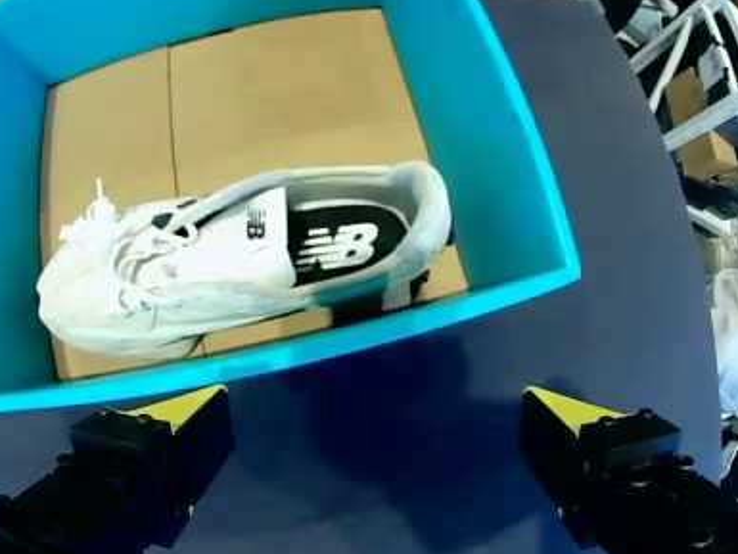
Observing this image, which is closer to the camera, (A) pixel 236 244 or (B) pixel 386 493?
(A) pixel 236 244

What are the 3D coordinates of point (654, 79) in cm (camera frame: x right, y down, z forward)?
(95.1, -63.7, 97.4)

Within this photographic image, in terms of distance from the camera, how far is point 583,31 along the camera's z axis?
1.254 ft

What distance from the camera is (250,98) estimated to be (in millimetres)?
309

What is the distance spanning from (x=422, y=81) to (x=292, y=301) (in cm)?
20.9

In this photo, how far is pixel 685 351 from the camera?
0.348 metres

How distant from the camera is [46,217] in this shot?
272mm

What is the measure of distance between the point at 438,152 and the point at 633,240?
232 mm

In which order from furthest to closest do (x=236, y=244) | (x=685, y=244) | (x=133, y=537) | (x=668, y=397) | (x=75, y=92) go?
1. (x=685, y=244)
2. (x=668, y=397)
3. (x=75, y=92)
4. (x=236, y=244)
5. (x=133, y=537)

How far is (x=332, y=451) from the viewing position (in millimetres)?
292

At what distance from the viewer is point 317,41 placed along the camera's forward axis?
0.322 meters

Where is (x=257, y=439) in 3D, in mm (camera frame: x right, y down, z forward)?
(-85, 126, 285)

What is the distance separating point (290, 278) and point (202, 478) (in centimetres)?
11.6

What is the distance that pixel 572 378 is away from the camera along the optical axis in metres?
0.325

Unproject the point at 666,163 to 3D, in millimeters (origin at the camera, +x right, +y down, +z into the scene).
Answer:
(356, -129, 374)

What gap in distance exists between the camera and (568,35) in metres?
0.377

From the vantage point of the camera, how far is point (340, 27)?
32.6cm

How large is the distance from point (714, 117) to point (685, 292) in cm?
74.1

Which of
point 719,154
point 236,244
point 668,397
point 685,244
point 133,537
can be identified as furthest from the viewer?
point 719,154

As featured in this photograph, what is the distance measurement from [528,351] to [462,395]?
0.068 metres

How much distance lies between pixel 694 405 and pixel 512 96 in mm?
426

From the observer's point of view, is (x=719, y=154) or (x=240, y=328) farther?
(x=719, y=154)
